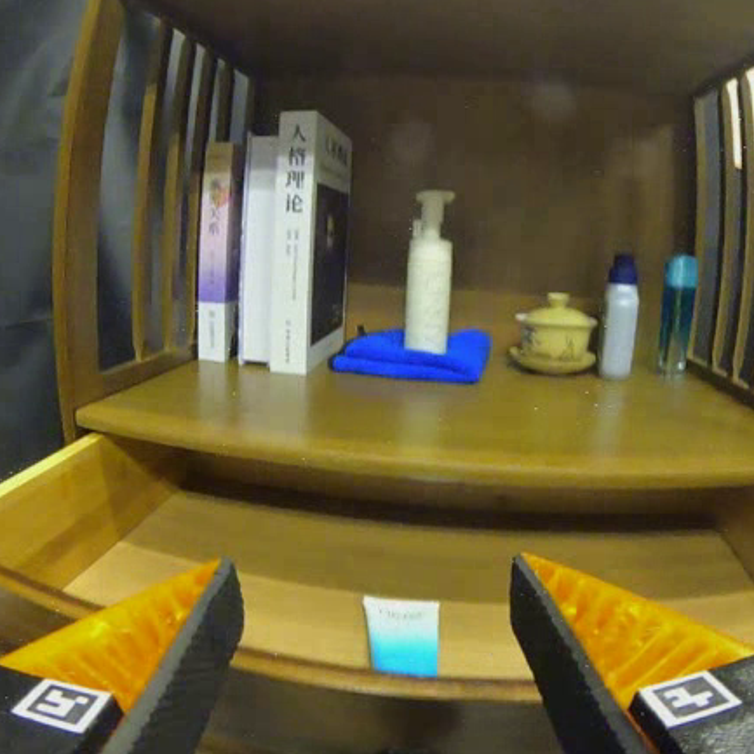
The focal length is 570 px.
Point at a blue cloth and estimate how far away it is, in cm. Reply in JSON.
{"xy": [380, 359], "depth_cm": 53.6}
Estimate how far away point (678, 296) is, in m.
0.537
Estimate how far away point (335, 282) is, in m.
0.618
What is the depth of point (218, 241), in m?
0.529
